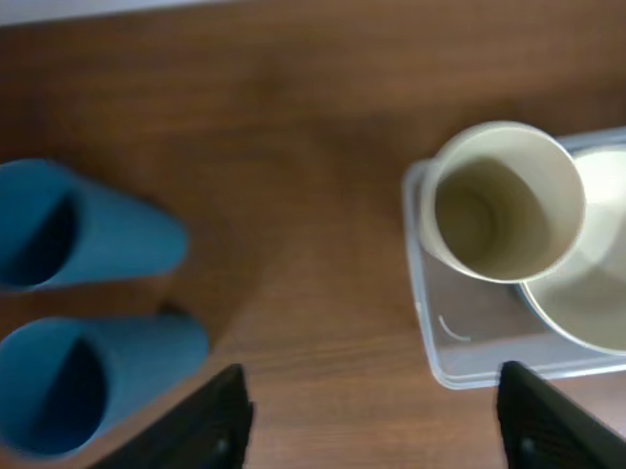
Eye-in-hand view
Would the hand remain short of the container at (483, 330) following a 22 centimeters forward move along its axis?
yes
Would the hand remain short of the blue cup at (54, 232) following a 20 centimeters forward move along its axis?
yes
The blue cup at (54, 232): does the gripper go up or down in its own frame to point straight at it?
down
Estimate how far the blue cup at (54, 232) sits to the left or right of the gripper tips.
282 millimeters left
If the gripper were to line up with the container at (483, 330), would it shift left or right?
right
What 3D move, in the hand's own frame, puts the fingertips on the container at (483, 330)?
108 millimeters right; 203 millimeters down; 273 millimeters forward
